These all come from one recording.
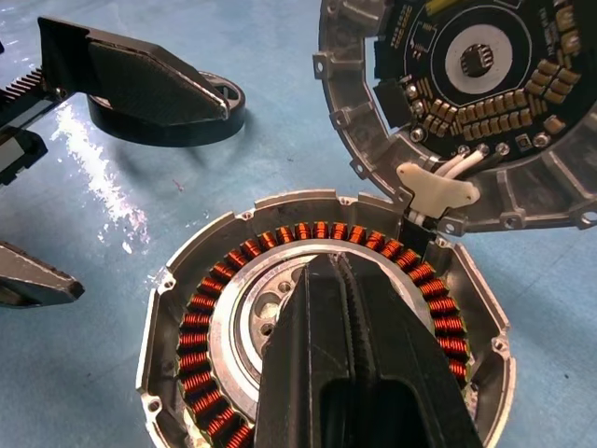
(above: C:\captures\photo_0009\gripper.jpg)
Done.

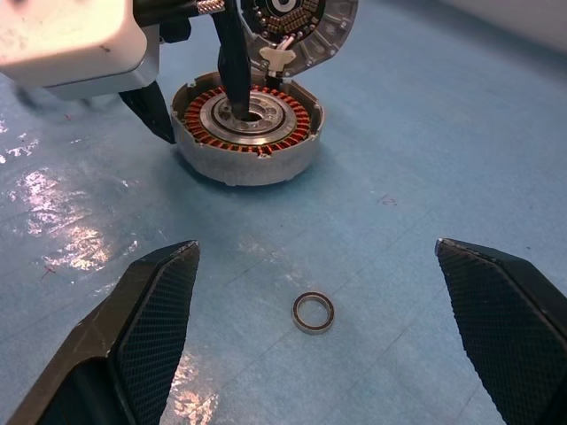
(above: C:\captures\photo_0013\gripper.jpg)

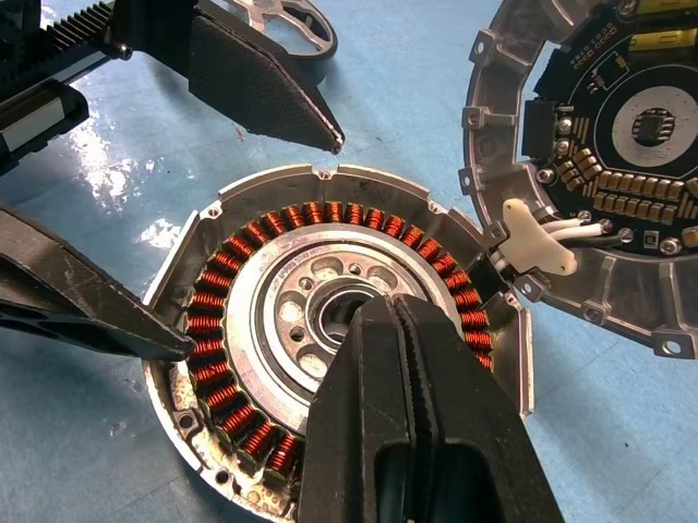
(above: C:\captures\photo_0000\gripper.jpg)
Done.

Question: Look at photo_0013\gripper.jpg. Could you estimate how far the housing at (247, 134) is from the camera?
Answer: 21.8 cm

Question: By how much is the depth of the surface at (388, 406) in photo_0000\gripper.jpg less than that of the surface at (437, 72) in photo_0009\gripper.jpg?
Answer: 3.8 cm

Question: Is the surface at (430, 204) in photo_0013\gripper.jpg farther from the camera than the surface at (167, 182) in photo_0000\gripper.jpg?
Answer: Yep

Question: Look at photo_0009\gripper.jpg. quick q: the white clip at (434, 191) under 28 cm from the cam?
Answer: Yep

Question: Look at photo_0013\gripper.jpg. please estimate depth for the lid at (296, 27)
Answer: 24.3 cm

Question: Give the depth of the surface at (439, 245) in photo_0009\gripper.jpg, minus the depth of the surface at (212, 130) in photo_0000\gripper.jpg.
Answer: -6.4 cm

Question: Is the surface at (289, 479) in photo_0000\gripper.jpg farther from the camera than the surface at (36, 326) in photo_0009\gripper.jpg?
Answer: Nope

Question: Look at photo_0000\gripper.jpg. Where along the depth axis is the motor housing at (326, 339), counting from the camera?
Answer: 10.8 cm

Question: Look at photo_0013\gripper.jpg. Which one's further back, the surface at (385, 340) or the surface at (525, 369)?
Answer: The surface at (385, 340)

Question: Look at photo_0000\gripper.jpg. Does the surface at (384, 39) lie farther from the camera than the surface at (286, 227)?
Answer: Yep

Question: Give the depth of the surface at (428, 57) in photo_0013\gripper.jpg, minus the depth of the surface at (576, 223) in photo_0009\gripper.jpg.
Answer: 29.5 cm

